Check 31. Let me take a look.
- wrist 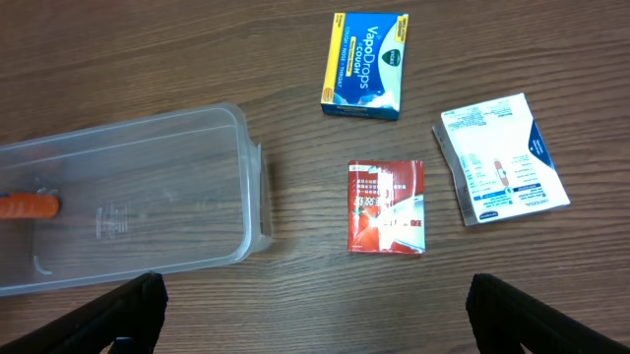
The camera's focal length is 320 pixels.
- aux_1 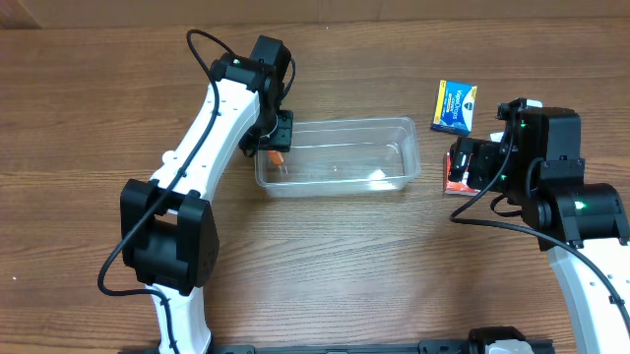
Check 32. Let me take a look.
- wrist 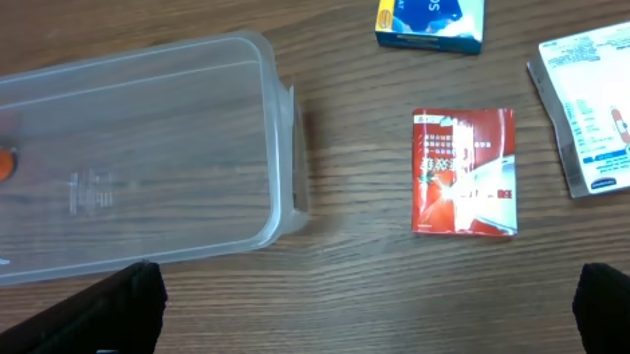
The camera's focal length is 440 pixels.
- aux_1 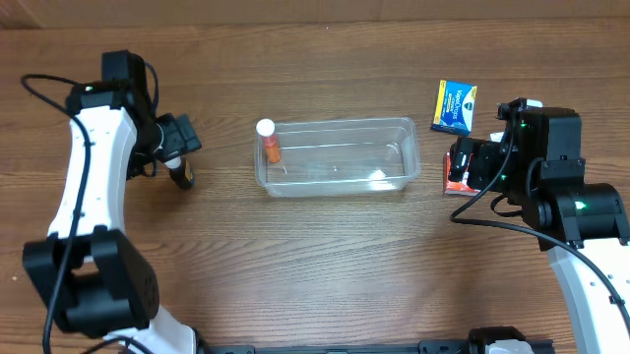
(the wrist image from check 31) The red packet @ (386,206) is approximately 6.8 cm in width.
